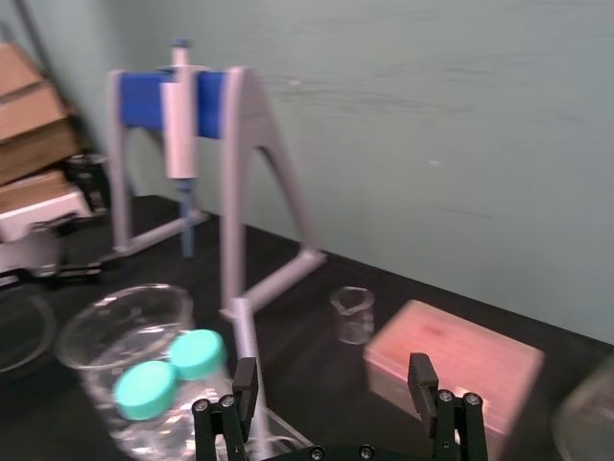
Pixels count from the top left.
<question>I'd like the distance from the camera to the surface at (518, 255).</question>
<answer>Approximately 65.6 cm</answer>
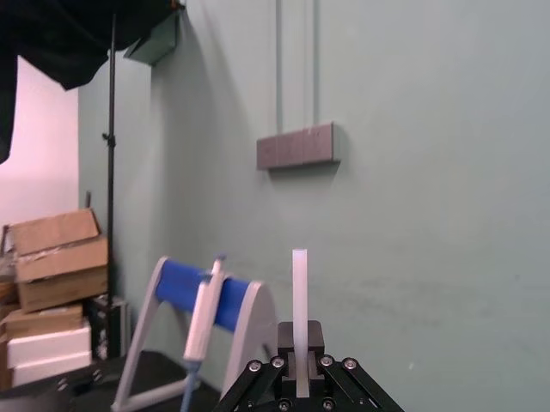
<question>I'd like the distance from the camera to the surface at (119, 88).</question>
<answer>Approximately 182.1 cm</answer>
